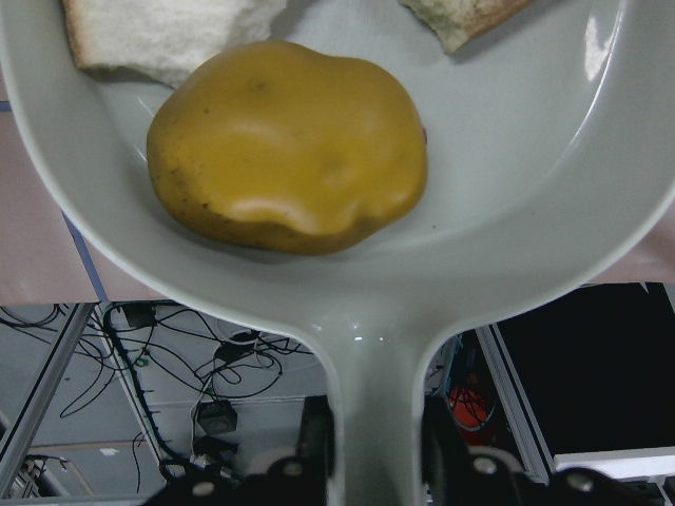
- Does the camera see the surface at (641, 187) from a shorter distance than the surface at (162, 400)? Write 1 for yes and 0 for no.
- 1
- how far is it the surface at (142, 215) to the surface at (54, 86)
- 4.9 cm
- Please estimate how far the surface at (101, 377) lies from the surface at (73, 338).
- 53.2 cm
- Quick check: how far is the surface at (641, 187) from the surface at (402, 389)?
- 10.1 cm
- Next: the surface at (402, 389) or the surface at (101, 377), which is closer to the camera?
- the surface at (402, 389)
